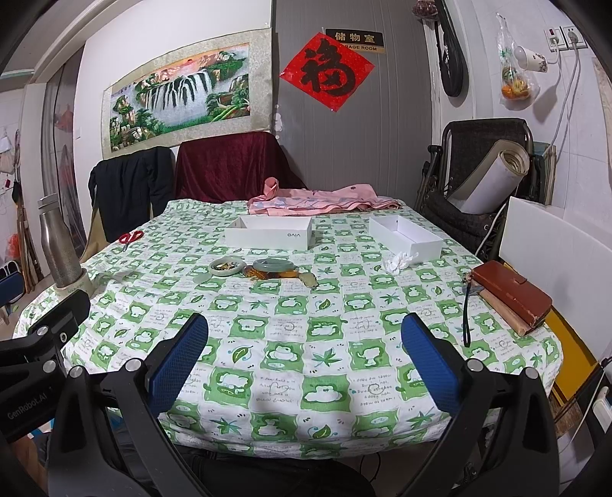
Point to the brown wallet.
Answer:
(513,293)

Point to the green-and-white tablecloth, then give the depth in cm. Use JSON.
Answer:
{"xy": [306, 344], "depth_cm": 25.3}

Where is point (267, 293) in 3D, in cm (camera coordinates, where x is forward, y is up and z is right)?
(35.0, -6.5, -5.6)

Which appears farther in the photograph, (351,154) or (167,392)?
(351,154)

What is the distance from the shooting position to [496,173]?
442mm

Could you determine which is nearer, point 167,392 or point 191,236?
point 167,392

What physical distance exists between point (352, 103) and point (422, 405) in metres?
1.141

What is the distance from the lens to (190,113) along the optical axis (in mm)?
951

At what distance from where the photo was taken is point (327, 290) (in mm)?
355

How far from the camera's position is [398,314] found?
0.291 m

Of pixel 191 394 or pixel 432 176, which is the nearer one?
pixel 191 394

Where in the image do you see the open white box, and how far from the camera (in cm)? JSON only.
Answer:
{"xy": [268, 233], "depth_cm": 48.8}

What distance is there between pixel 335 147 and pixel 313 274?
830 mm

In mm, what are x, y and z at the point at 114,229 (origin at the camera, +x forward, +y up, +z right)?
(949, 115, -1013)

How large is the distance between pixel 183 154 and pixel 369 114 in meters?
0.871

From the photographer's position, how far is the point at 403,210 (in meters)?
0.777

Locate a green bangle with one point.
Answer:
(274, 264)

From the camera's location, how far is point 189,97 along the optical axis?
0.911 metres

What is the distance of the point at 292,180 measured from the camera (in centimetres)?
107.5

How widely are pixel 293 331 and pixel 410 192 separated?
1.050m

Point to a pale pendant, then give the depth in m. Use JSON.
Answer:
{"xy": [308, 280], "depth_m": 0.384}

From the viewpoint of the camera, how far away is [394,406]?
17.0 cm
